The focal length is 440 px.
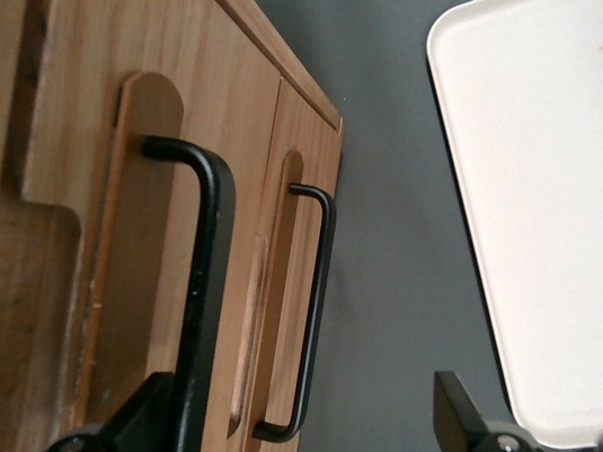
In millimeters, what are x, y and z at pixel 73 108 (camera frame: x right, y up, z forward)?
(-63, 33, 124)

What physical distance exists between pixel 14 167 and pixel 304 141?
214mm

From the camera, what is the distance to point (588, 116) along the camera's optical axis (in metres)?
0.346

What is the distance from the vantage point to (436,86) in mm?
385

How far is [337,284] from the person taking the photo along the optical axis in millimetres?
414

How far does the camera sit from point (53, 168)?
12.1cm

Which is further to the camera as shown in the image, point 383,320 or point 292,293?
point 383,320

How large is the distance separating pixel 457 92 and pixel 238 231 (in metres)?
0.258

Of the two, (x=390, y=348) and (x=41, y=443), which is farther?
(x=390, y=348)

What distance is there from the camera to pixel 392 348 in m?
0.393

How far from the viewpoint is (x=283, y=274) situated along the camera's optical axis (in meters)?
0.297

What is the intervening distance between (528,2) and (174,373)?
1.326ft

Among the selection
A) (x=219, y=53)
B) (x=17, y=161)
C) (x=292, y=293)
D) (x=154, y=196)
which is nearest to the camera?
(x=17, y=161)

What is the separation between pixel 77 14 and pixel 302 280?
24.4 cm

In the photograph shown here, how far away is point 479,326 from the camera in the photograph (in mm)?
370

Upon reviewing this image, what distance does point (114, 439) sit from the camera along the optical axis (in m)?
0.107

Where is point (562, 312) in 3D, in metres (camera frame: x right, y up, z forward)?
(0.219, -0.073, 0.347)

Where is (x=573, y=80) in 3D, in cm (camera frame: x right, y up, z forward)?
(22.9, 12.3, 35.0)

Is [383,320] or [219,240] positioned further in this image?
[383,320]

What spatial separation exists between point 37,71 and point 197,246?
0.063 meters

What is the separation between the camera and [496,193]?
0.367 meters

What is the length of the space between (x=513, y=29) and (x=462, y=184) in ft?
0.462

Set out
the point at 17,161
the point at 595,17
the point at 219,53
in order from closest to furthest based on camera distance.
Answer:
the point at 17,161, the point at 219,53, the point at 595,17
